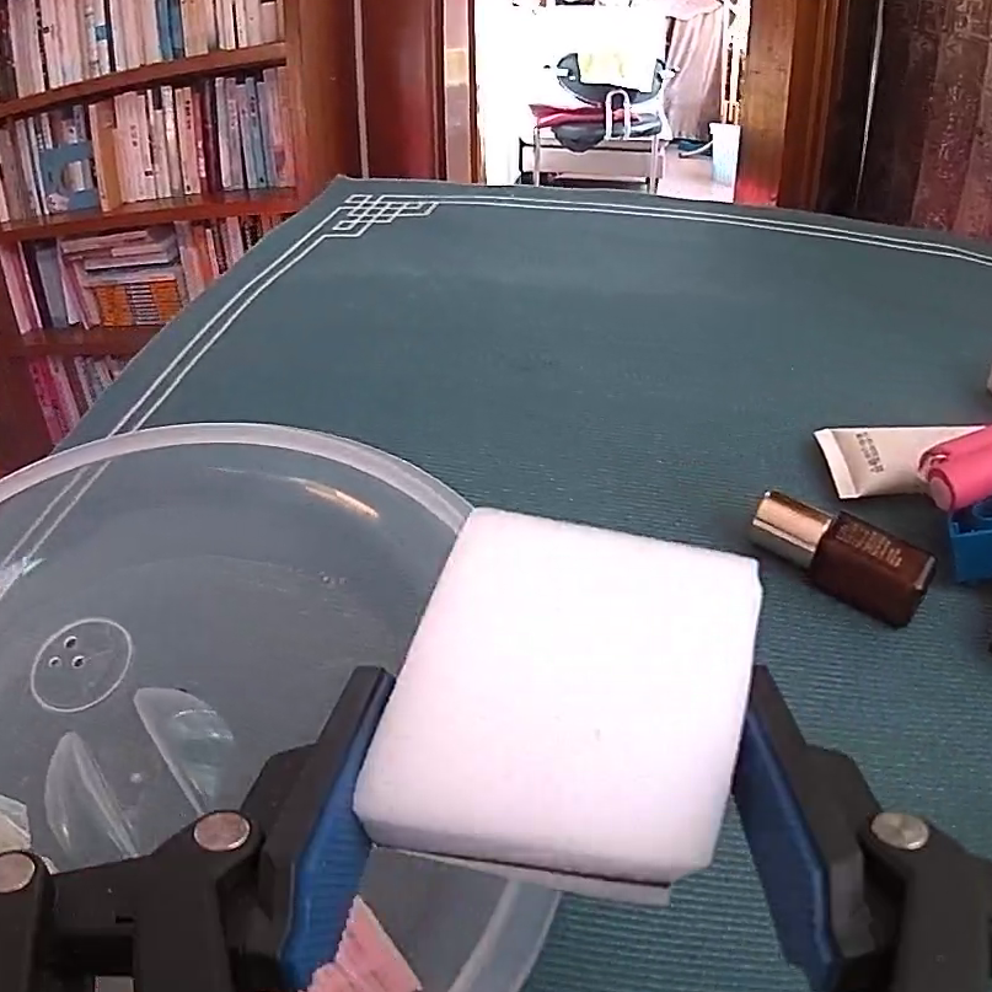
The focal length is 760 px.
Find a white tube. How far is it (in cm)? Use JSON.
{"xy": [875, 459], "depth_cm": 26.3}
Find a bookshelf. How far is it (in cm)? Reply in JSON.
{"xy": [82, 145], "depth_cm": 109.9}
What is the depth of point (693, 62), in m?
3.58
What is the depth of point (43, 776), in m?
0.17
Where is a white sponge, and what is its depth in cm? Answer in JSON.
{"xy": [574, 698], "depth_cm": 9.9}
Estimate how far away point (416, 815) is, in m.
0.09
